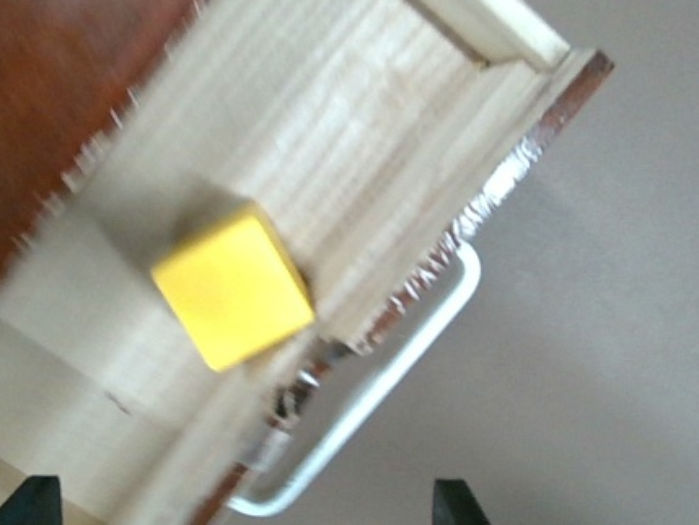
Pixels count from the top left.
The surface at (540,325) is how far from the camera?
17.9in
So how far away from us is the cube at (230,287) in this picture?
10.1in
Does the surface at (57,93) fall at a range of less than 5in from the camera?
no
Please tell me the depth of the surface at (7,393) as seen from the camera.
11.6in
